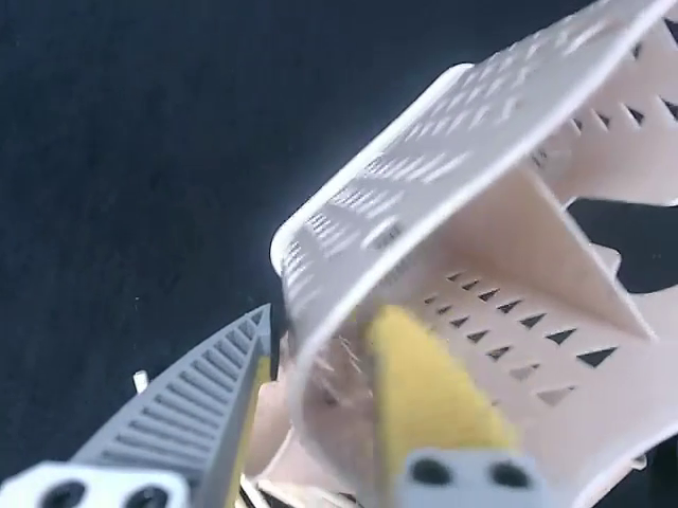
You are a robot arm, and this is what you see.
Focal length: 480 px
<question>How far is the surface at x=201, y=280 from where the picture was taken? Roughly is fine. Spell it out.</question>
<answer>twenty-four centimetres</answer>
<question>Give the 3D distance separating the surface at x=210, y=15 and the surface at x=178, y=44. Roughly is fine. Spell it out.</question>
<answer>two centimetres</answer>
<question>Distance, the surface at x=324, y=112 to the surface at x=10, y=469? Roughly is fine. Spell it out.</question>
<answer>twenty-four centimetres</answer>
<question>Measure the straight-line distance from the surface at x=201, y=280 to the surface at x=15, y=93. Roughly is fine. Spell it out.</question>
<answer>twelve centimetres</answer>
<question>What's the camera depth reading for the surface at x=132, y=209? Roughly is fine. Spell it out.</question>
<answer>twenty-three centimetres</answer>
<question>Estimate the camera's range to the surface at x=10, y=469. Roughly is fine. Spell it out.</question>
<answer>twenty-four centimetres</answer>
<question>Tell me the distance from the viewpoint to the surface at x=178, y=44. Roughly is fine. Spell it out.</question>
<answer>twenty-two centimetres</answer>
